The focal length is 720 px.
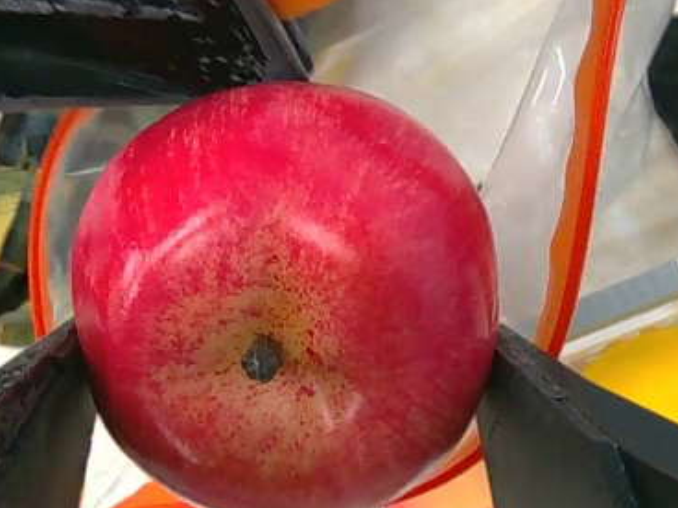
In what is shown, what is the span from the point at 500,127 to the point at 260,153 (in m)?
0.30

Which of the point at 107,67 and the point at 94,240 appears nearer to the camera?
the point at 94,240

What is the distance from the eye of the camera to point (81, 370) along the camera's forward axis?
122 mm

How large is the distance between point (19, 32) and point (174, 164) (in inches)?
1.61

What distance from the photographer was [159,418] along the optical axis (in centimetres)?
11.2

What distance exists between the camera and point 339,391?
4.35 inches

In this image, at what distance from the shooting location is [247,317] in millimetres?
109

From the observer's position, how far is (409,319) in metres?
0.11

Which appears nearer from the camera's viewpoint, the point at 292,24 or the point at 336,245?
the point at 336,245

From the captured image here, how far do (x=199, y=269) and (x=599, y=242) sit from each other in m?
0.29

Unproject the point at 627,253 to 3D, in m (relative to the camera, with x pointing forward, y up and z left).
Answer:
(0.351, 0.001, -0.138)

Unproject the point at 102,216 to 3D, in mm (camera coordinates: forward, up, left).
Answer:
(113, 6, 38)

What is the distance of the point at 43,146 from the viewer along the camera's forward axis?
39.0cm

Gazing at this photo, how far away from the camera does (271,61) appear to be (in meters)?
0.14

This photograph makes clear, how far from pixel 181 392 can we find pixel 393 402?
0.03 m

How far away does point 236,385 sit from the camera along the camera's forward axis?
11.0 cm

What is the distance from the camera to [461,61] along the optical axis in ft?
1.31

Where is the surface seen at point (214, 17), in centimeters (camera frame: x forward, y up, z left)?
(12.9, 4.3, 2.3)

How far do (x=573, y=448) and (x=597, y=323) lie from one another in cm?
18.3

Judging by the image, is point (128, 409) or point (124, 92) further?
point (124, 92)

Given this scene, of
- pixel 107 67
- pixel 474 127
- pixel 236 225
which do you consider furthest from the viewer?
pixel 474 127

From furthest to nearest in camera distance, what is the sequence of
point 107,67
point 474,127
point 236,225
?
point 474,127 → point 107,67 → point 236,225
